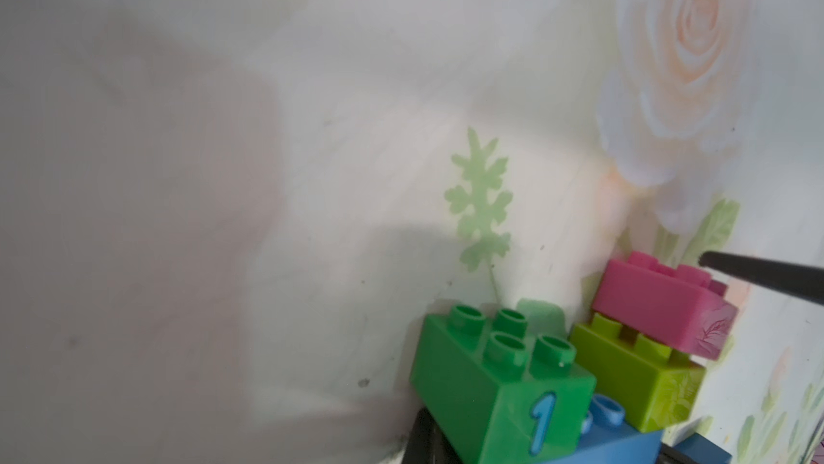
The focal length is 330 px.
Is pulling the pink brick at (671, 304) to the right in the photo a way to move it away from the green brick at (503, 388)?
yes

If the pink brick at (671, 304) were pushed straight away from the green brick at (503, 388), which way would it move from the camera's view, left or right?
right

